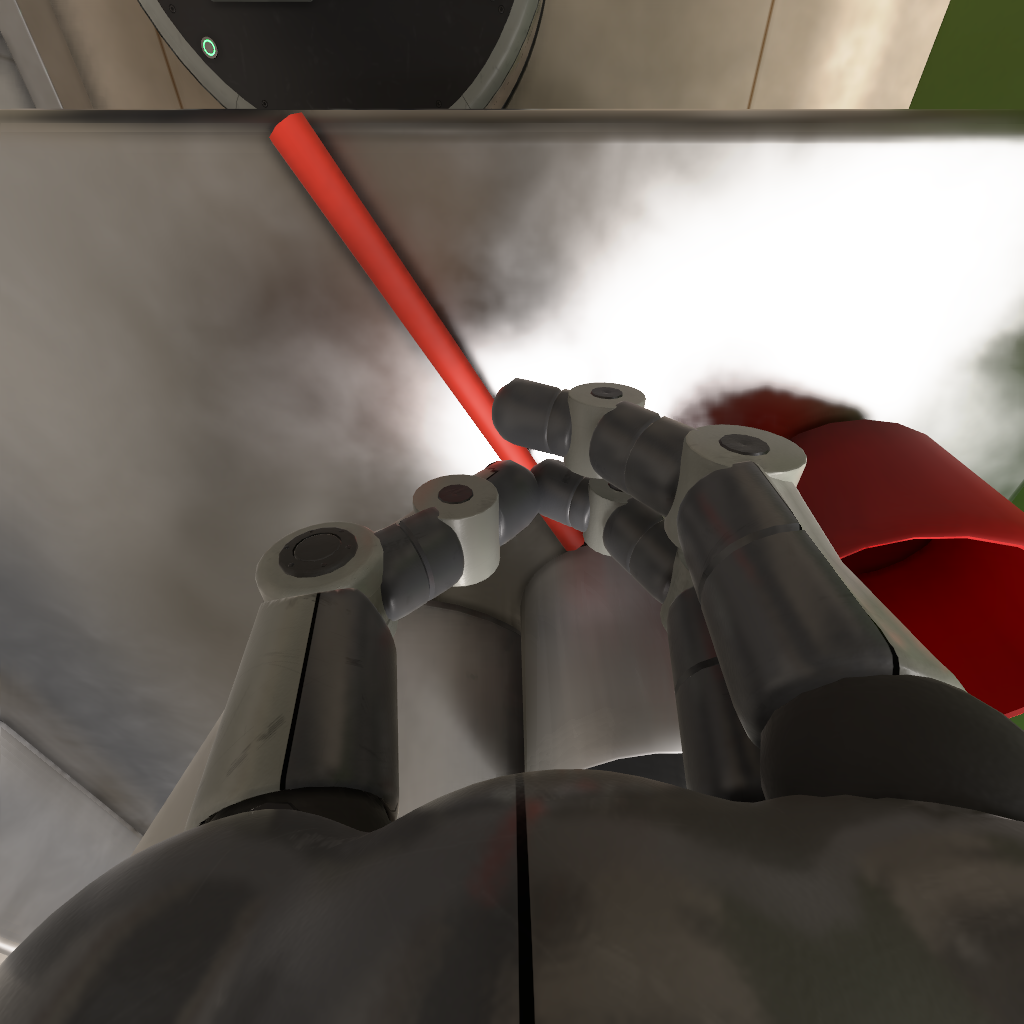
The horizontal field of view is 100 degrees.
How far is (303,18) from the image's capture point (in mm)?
585

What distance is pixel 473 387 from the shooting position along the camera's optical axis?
20.6cm

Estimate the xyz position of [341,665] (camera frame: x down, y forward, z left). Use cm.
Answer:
(2.8, 7.8, 3.1)

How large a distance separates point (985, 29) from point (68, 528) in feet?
3.892

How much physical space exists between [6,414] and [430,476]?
0.738ft

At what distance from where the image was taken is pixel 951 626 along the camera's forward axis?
0.649 ft

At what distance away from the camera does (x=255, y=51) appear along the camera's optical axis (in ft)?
1.977

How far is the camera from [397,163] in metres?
0.170

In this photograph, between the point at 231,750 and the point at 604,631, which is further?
the point at 604,631

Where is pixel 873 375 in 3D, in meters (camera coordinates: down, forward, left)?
(-0.070, 0.218, -0.185)

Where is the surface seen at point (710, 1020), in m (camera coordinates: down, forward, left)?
(0.024, 0.020, -0.009)

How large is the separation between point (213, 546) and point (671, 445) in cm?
29.7

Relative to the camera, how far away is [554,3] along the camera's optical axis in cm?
75.3

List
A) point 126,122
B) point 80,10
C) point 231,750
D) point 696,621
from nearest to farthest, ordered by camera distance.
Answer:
point 231,750
point 696,621
point 126,122
point 80,10

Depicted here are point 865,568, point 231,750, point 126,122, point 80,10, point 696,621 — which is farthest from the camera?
point 80,10

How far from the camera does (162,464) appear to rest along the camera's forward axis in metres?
0.245

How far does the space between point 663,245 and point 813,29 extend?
107.3 cm

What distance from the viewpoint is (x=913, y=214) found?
0.591ft

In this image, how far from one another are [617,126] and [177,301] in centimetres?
20.5

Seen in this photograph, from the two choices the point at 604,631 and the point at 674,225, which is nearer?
the point at 674,225

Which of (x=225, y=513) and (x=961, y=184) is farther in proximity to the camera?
(x=225, y=513)

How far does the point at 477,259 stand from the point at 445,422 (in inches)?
3.11

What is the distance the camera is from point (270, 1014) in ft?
0.081
